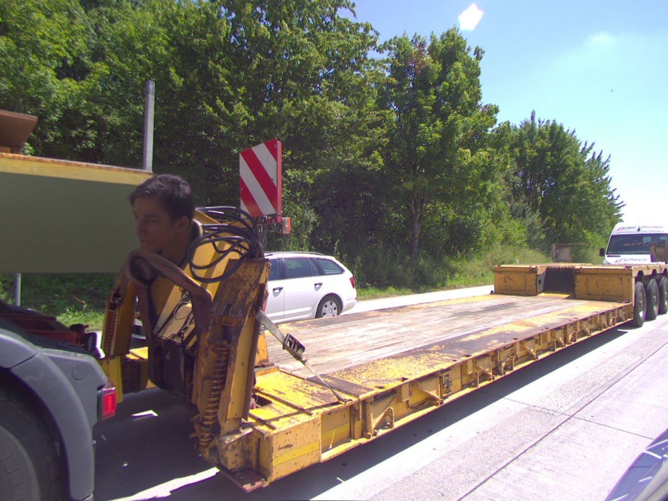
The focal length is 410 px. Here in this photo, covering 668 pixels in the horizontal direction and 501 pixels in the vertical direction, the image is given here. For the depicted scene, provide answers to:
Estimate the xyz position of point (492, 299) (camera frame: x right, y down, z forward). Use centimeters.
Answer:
(308, 91, 819)

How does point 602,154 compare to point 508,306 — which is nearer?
point 508,306

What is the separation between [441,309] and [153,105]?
5391 mm

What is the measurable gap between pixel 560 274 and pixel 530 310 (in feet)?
11.6

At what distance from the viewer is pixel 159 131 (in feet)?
7.68

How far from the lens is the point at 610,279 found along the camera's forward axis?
27.2 ft

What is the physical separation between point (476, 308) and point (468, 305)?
56cm

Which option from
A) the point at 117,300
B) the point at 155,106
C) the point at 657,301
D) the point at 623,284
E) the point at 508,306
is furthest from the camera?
the point at 657,301

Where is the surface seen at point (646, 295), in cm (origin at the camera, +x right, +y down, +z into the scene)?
(668, 92, 908)

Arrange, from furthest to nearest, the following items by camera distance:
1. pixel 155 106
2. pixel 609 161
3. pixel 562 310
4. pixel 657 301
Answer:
pixel 609 161
pixel 657 301
pixel 562 310
pixel 155 106

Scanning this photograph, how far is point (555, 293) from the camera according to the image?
917 cm

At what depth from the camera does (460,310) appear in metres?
6.46

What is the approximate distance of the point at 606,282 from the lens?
27.4 feet

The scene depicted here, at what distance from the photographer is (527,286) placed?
9440 mm

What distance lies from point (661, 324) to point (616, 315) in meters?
2.33

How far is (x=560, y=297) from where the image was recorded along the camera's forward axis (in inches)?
332

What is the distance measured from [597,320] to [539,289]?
304cm

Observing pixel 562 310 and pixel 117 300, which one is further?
pixel 562 310

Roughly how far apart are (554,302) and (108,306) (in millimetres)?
7181

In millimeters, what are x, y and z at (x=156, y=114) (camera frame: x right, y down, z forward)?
(-1038, -764, 2382)

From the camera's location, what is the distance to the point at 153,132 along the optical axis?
2378mm

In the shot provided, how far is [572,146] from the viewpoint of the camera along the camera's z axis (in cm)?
3528

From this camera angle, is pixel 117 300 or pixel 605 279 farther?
pixel 605 279
